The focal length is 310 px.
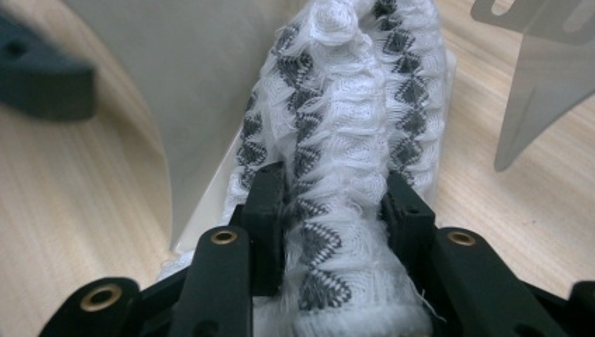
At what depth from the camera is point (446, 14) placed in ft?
0.542

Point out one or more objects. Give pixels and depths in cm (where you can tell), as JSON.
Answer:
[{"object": "curved grey plate", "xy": [183, 84]}, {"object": "cloth", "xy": [351, 106], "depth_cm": 8.0}]

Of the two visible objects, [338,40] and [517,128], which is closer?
[338,40]

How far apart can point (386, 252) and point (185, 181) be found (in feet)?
0.271

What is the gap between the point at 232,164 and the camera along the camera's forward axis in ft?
0.355

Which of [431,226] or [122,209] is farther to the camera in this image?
[122,209]

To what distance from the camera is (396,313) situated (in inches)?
2.38

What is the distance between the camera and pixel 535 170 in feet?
0.395

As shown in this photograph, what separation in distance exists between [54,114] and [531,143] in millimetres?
163

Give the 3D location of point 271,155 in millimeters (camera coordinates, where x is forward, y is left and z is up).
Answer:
(93, 8, 4)

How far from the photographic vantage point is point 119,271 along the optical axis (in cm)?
10.7

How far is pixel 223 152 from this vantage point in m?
0.111

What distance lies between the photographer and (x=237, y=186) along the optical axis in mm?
98

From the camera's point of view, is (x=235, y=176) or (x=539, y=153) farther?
(x=539, y=153)

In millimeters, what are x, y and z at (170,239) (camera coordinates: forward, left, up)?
(112, 47, -26)

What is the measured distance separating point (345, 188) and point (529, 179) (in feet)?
0.297

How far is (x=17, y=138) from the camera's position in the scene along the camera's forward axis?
0.135 m

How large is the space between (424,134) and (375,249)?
43 millimetres
